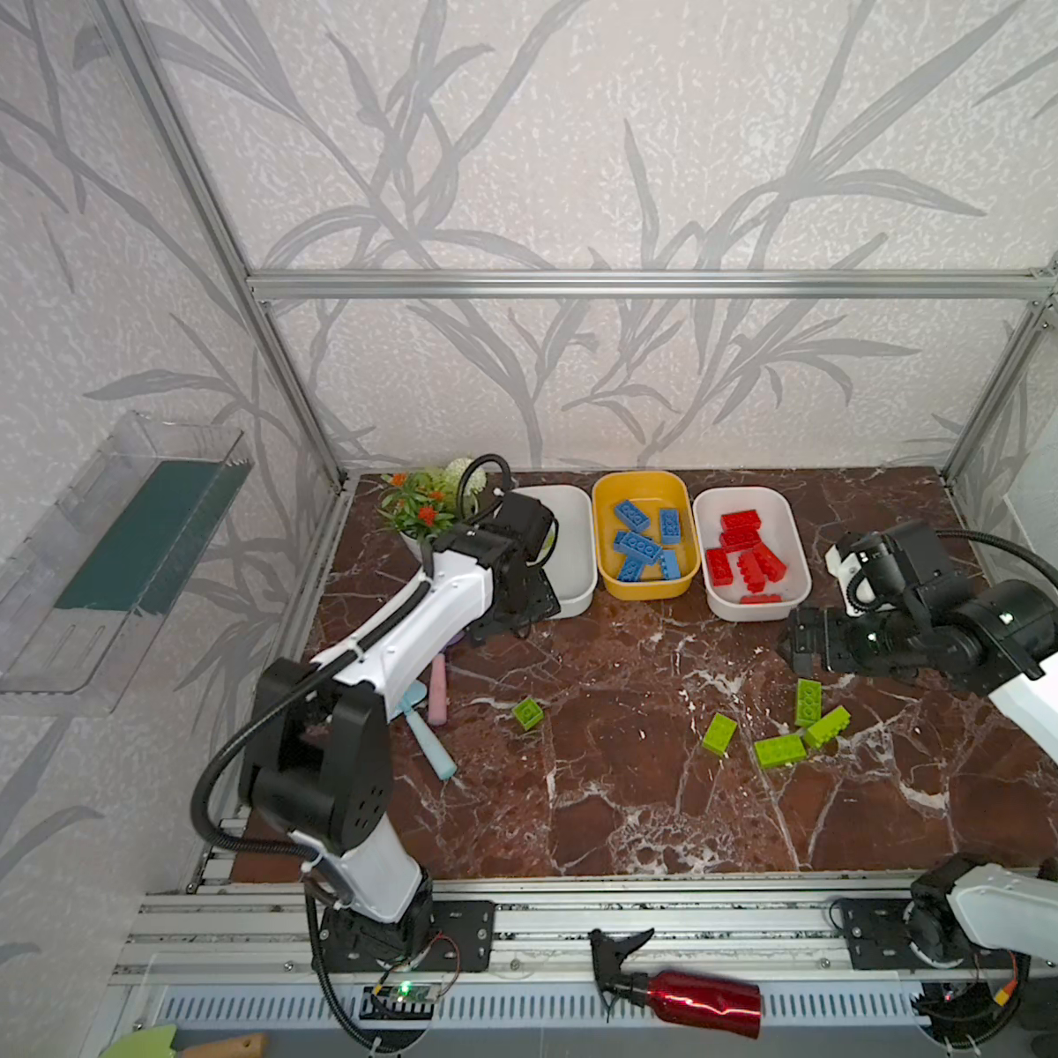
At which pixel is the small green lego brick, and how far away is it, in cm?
(721, 731), 89.9 cm
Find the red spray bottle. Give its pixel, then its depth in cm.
(667, 994), 68.1 cm
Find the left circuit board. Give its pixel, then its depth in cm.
(413, 996), 71.3 cm
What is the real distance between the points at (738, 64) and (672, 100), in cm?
8.5
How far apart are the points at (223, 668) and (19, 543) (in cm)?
36.6
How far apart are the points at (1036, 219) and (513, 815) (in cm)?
108.2
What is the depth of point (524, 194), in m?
0.885
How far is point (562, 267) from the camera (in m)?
0.963
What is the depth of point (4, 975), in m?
0.603
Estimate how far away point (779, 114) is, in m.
0.813
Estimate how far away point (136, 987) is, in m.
0.724
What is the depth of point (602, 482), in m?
1.121
